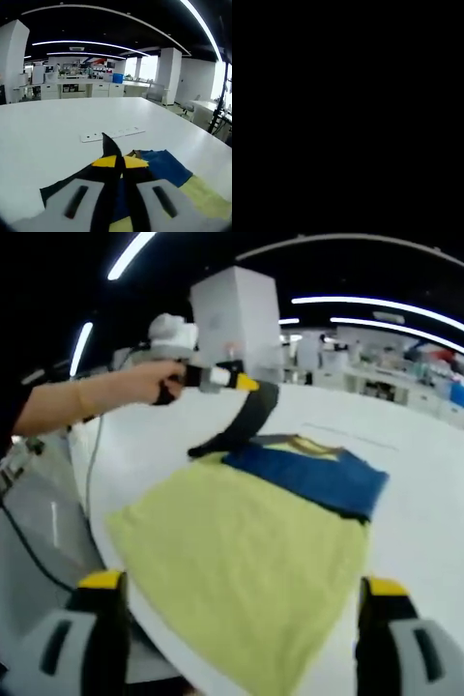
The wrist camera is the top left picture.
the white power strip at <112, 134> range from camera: 426 millimeters
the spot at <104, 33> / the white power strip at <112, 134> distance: 4474 millimeters
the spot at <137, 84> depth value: 3088 millimeters
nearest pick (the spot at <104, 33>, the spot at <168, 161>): the spot at <168, 161>
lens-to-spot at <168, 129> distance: 512 millimeters
